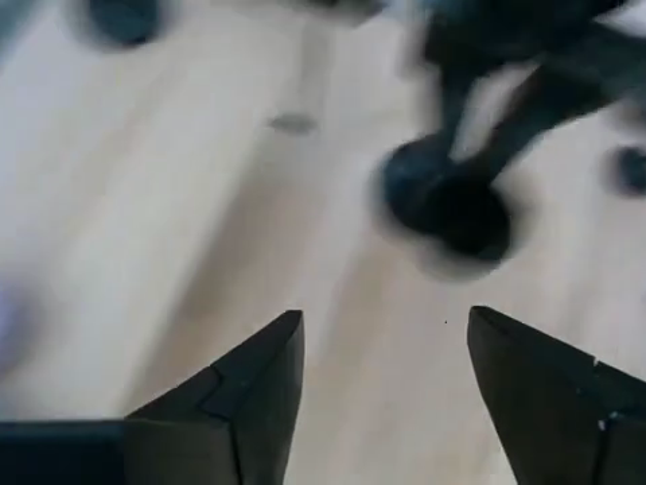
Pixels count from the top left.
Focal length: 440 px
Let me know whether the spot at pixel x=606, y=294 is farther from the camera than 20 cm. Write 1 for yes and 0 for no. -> 1
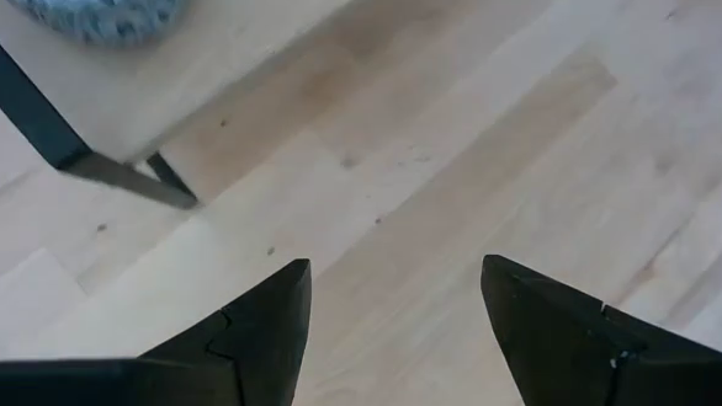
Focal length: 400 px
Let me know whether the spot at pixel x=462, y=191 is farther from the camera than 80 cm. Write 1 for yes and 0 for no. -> 0
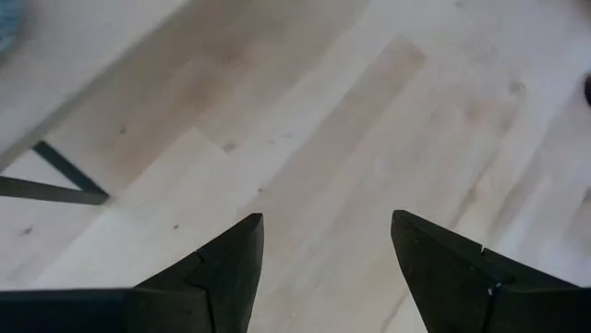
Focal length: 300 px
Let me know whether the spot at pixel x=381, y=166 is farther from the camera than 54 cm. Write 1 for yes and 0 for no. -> 0
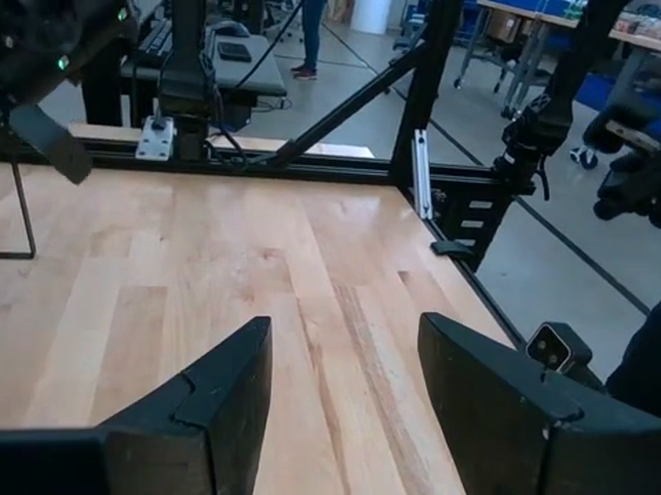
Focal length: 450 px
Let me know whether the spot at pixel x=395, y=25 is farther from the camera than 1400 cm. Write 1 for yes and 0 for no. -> 0
